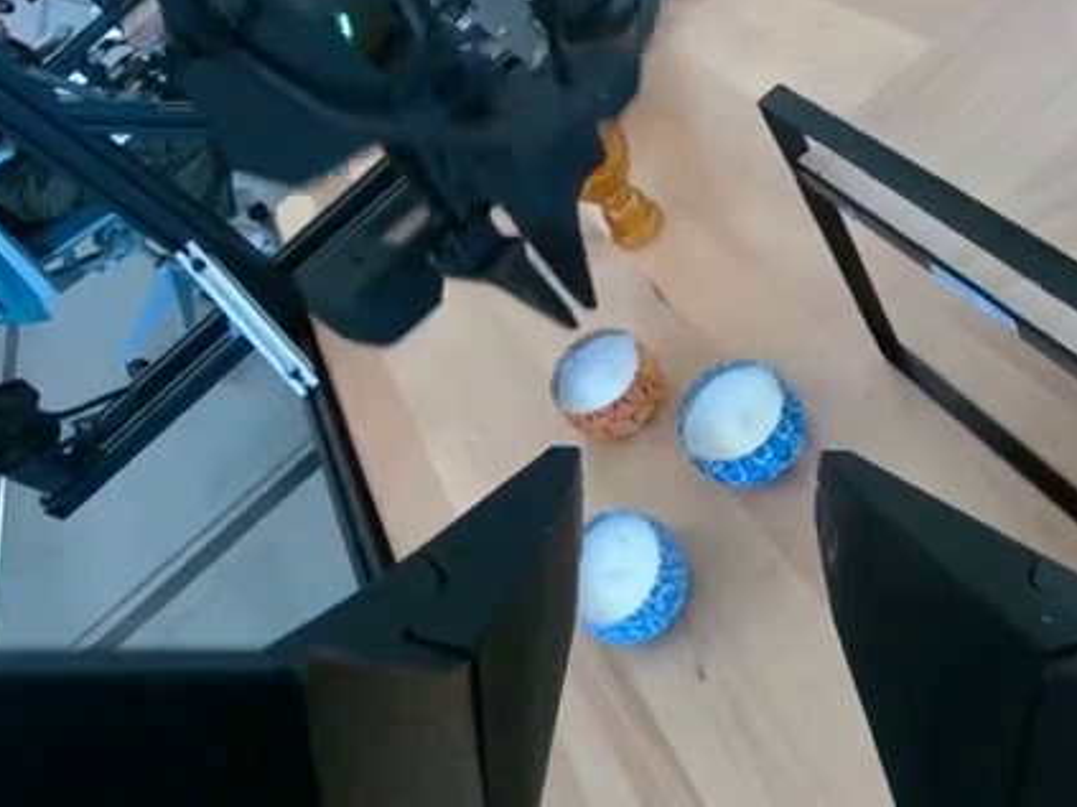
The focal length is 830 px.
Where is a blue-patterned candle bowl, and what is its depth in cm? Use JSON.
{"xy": [637, 574], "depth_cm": 38.9}
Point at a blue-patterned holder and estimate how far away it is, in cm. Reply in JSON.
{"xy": [749, 472], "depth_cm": 40.0}
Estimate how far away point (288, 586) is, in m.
1.787
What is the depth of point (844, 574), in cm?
9.6
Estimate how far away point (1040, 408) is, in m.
0.373
